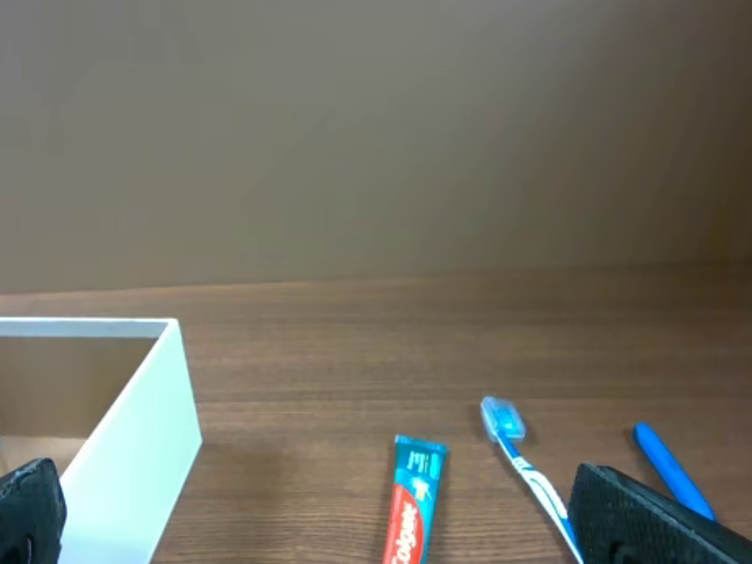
find the forward offset of the toothbrush near x=504, y=424 from the fingertips along the approach axis
Use mm. Number only. Answer: 230
From the tips of the fingers, how far forward along the approach axis is the toothpaste tube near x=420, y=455? Use mm. Number only. Answer: 201
